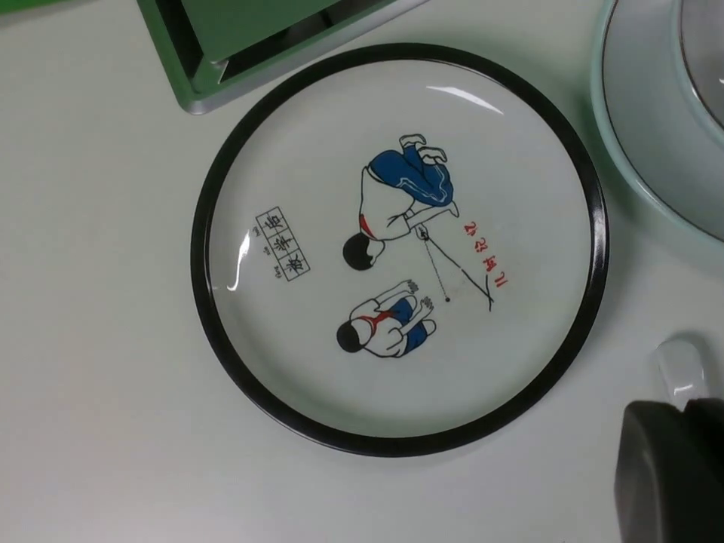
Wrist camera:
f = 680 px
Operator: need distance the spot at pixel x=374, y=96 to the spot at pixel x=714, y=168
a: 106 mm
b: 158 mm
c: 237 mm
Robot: b
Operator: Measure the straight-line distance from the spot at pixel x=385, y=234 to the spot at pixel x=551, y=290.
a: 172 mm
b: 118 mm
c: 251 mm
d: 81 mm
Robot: d
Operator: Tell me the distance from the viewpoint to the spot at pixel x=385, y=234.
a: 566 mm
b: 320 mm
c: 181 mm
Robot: b
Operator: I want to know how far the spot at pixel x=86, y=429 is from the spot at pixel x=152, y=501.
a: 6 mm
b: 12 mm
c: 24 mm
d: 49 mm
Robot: d
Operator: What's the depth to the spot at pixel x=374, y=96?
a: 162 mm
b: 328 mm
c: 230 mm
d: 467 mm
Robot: b
